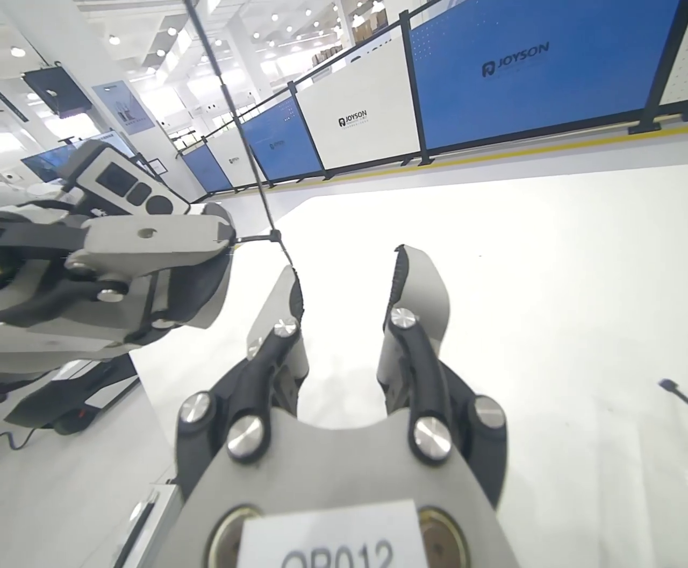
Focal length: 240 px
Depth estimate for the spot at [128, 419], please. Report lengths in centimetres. 117.1 centimetres, roughly.
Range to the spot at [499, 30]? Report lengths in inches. About 54.7 inches.
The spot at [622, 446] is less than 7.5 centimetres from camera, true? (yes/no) No
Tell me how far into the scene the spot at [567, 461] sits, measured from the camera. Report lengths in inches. Roughly 5.8 inches from the viewpoint.
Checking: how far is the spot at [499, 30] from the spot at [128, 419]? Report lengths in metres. ~2.882 metres
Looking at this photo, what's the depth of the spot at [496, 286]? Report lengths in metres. Somewhere near 0.265 metres.
